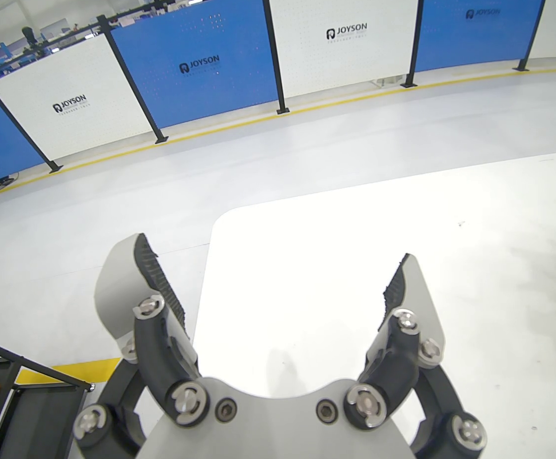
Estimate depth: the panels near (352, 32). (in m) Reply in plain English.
It's 2.33 meters away.
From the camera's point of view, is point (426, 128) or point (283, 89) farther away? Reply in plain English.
Point (283, 89) is the more distant one.
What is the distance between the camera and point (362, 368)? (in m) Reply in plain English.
About 0.23 meters.
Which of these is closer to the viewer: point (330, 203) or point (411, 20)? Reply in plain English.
I'd say point (330, 203).
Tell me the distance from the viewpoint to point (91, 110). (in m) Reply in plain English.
2.37 meters, roughly.
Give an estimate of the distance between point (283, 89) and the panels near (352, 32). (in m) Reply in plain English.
Around 0.83 meters.
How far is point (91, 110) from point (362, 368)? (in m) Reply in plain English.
Roughly 3.22 meters.
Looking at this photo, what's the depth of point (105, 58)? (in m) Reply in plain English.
The depth is 2.13 meters.
